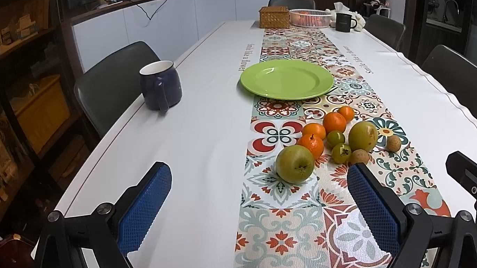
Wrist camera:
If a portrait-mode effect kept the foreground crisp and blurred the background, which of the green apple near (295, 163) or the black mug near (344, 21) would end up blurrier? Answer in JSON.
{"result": "the black mug"}
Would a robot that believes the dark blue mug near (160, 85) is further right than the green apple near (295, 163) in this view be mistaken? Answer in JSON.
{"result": "yes"}
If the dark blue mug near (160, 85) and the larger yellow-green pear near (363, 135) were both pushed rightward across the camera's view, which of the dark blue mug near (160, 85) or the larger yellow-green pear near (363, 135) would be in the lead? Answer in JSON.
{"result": "the larger yellow-green pear"}
